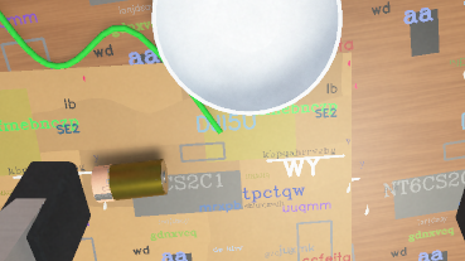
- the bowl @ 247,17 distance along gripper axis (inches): 12.7
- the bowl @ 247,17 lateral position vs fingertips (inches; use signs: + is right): -1.0
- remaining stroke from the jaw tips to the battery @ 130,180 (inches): 9.7
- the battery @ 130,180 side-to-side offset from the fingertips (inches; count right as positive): -5.0
